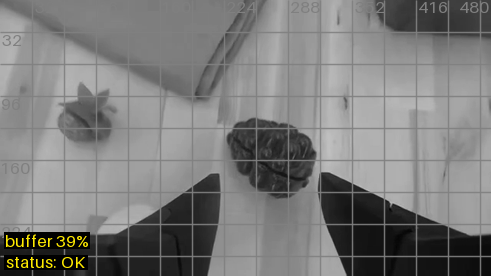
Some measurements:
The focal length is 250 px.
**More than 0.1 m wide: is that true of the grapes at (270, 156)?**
Nope.

